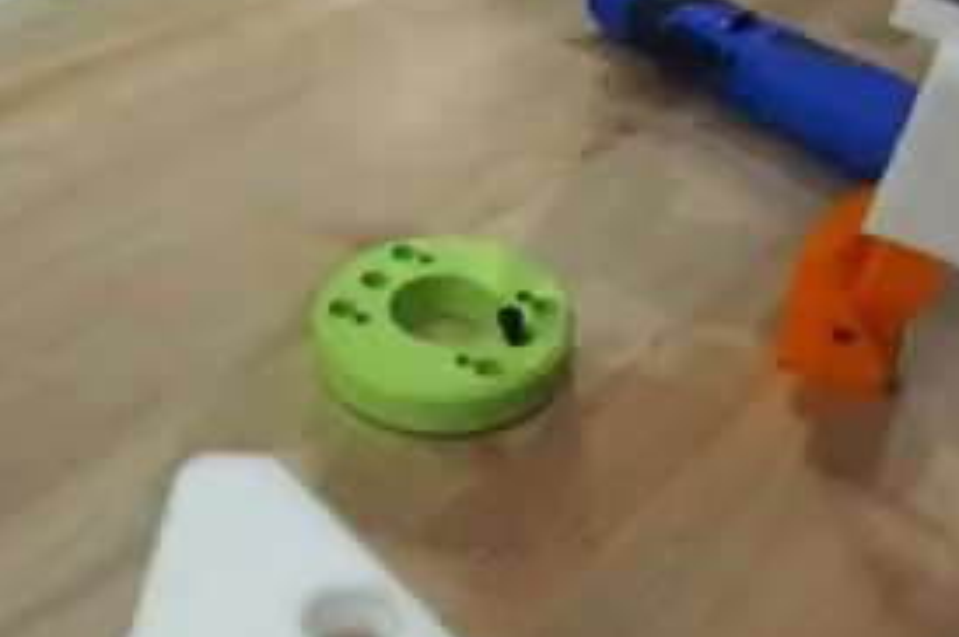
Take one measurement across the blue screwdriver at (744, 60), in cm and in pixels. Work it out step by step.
True span ≈ 4.2 cm
Opposite edges: (723, 104), (766, 19)
Span in the image = sqrt((766 - 723)^2 + (104 - 19)^2) = 95 px
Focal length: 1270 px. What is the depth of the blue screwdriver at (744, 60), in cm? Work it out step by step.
Distance = focal length * true span / span in the image = 1270 * 4.2 / 95 = 56.1 cm
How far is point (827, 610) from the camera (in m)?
0.369
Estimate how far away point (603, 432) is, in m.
0.422
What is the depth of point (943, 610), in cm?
37.2
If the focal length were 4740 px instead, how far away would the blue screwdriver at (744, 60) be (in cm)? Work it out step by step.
Distance = focal length * true span / span in the image = 4740 * 4.2 / 95 = 209.6 cm
